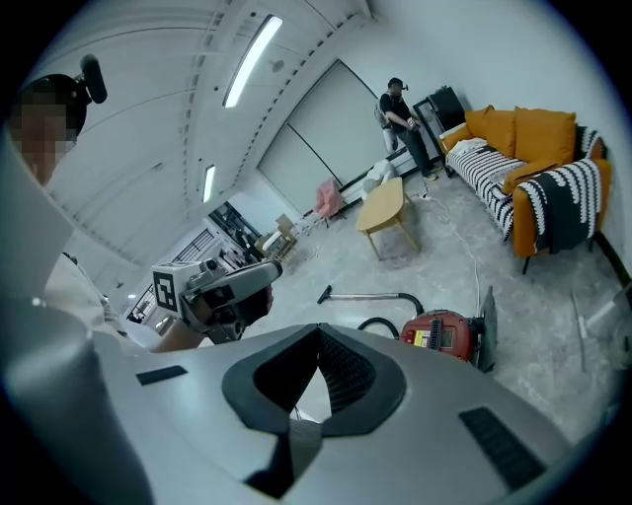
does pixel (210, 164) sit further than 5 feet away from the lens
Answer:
yes
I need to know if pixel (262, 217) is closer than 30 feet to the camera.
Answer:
yes
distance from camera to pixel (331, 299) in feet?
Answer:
5.3 feet
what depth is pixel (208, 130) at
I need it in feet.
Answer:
5.4 feet
